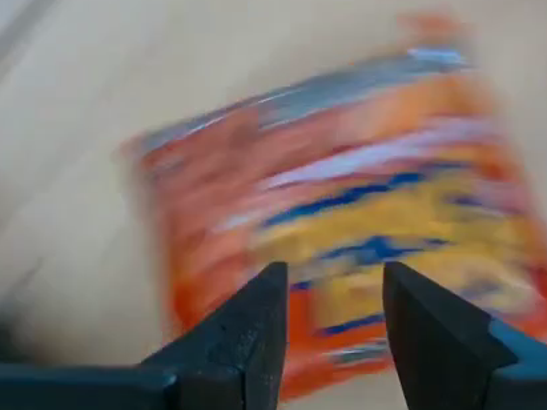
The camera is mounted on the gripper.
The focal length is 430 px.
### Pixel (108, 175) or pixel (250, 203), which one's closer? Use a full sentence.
In the depth comparison of pixel (250, 203) and pixel (108, 175), the closer one is pixel (250, 203).

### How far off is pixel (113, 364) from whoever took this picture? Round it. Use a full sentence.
The image puts pixel (113, 364) at a depth of 8 inches.

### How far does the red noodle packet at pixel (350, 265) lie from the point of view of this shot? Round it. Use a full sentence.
Looking through the camera, the red noodle packet at pixel (350, 265) is about 5 inches away.

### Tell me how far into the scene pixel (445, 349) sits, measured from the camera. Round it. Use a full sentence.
The distance from the camera to pixel (445, 349) comes out to 3 inches.

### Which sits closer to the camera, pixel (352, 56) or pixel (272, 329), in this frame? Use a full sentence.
Between pixel (352, 56) and pixel (272, 329), the one more in the foreground is pixel (272, 329).

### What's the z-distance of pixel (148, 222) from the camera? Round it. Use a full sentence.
Relative to the camera, pixel (148, 222) sits at a depth of 7 inches.

